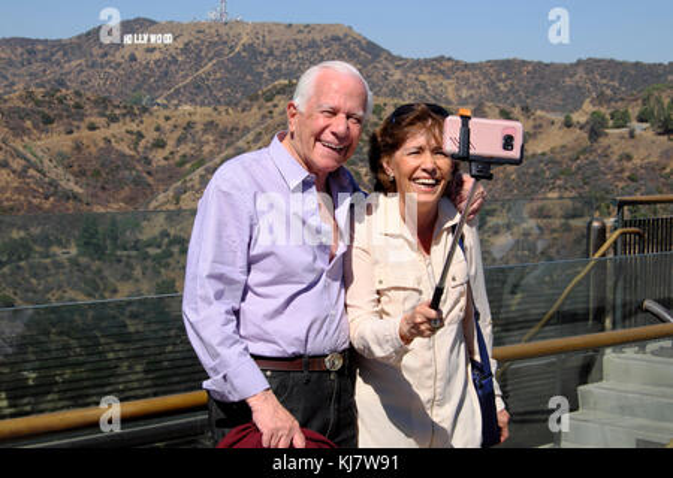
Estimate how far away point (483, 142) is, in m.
2.021
